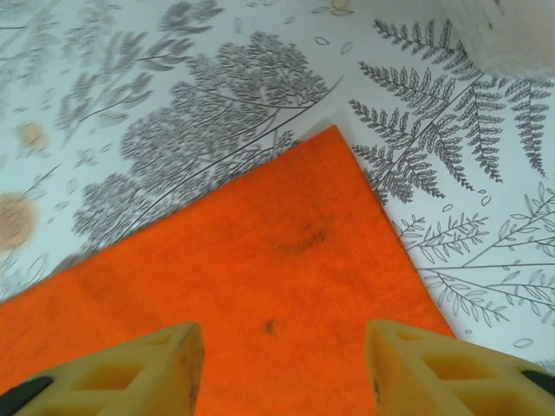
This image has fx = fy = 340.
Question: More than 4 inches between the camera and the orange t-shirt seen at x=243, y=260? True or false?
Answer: True.

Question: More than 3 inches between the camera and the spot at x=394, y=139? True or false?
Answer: True.

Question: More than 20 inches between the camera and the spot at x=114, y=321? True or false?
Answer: False.

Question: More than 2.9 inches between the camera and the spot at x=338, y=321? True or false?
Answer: True.

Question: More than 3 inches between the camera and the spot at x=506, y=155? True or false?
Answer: True.

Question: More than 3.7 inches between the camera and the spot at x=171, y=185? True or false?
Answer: True.

